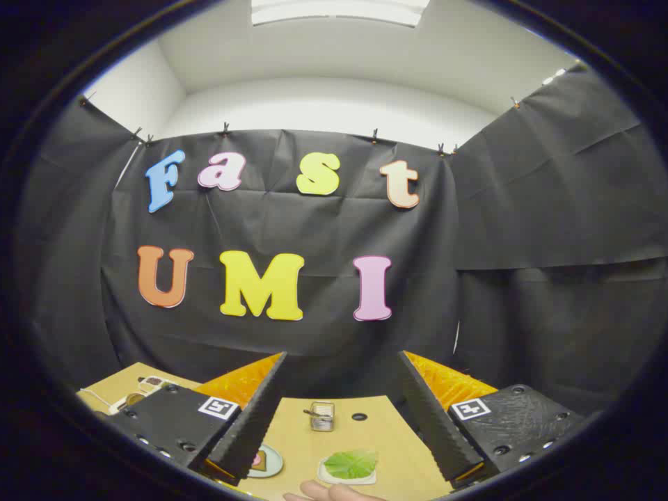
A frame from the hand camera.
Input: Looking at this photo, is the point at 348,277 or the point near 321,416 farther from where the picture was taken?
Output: point at 348,277
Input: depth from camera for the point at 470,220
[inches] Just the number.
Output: 33.8
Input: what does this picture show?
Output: It's a fisheye view from a gripper over a wooden table with small dishes, with a black curtain backdrop behind it.
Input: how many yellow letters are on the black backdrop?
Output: There are two yellow letters.
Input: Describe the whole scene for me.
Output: A two-jawed gripper with orange and black fingers reaches over a light wooden table holding a few small items, including a green leafy thing on a white dish. Part of a person's hand shows at the bottom edge. Behind the table, black cloth is hung up with colorful cutout letters on it, under a white ceiling.
